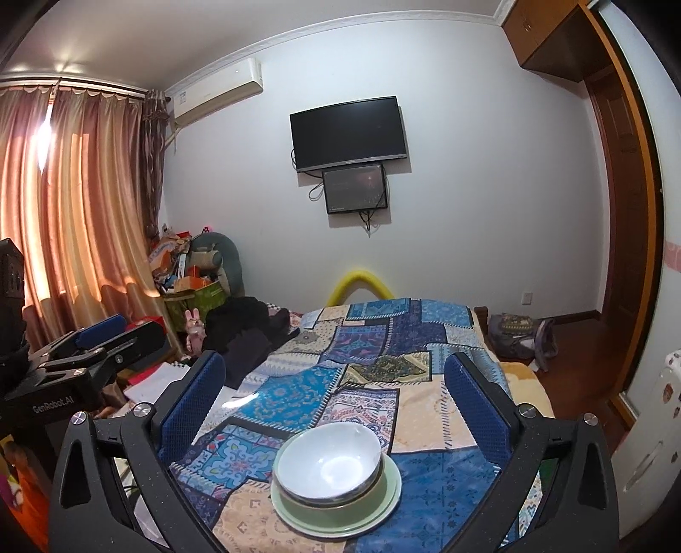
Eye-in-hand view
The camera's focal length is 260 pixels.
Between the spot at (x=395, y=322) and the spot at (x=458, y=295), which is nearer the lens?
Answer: spot at (x=395, y=322)
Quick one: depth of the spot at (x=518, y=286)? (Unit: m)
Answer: 1.53
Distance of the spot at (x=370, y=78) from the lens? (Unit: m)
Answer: 1.37
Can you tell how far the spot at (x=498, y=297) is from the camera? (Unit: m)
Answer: 1.59
